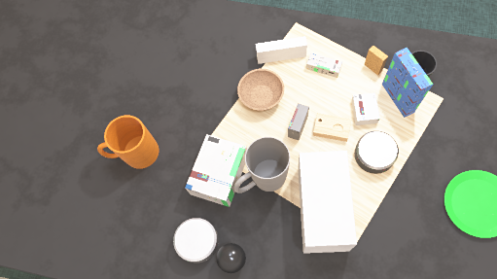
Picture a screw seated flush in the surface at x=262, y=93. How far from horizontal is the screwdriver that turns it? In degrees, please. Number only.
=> 90
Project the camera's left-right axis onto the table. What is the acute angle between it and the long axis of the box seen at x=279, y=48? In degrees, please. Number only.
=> 7
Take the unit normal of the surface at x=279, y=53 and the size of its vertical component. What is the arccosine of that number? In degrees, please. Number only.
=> 89
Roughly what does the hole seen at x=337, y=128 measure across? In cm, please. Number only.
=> 2.3
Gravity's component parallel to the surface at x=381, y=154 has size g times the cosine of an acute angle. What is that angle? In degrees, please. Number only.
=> 90
